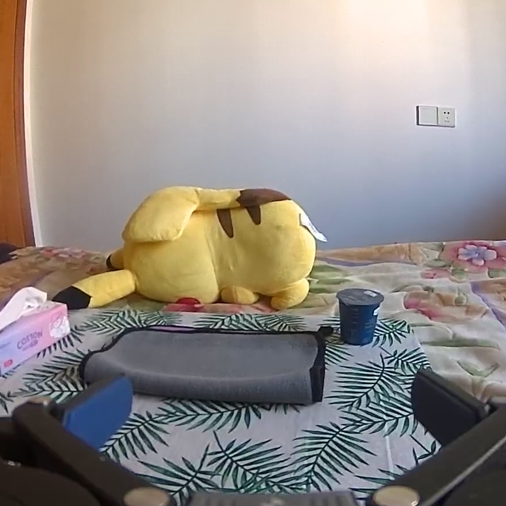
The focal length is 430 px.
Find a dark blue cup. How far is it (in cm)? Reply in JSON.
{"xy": [359, 306], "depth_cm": 57.5}
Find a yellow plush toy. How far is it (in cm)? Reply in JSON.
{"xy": [203, 244], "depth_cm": 79.4}
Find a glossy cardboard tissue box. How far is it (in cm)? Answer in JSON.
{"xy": [37, 329], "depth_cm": 54.8}
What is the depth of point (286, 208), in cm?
80.9
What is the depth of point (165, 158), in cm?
179.4
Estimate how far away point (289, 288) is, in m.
0.808
